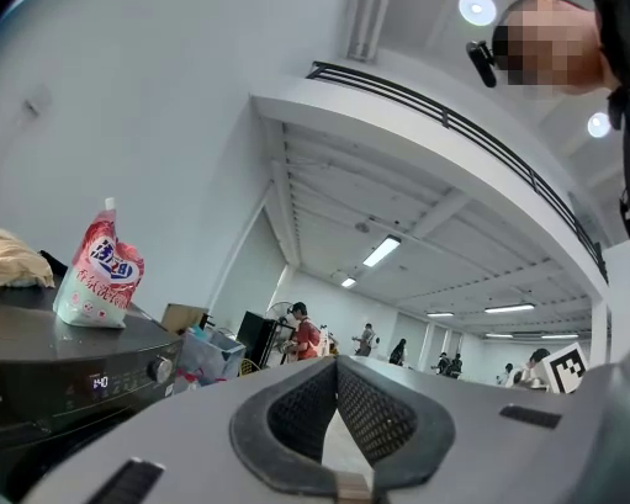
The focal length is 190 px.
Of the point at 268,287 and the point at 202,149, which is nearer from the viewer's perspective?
the point at 202,149

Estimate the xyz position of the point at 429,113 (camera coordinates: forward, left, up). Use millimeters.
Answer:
(1548, -1182, 1529)

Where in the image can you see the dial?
[164,370]

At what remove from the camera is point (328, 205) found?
2722 millimetres

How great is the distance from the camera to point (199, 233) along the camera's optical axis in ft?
4.636

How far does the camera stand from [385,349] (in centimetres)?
485.9

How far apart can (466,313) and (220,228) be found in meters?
6.333

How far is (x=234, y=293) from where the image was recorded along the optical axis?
110.02 inches

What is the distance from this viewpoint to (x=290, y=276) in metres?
5.646

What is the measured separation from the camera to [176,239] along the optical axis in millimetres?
1194

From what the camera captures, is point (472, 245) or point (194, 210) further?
point (472, 245)

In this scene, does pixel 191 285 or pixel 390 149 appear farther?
pixel 191 285

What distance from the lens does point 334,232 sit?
3.411 m

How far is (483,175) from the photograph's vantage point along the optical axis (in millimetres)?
1076

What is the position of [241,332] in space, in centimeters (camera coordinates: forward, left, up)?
(259.0, 113.9, -119.0)

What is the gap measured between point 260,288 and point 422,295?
417.8 centimetres

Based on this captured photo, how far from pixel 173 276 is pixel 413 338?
6.005m

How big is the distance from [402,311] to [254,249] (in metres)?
4.739
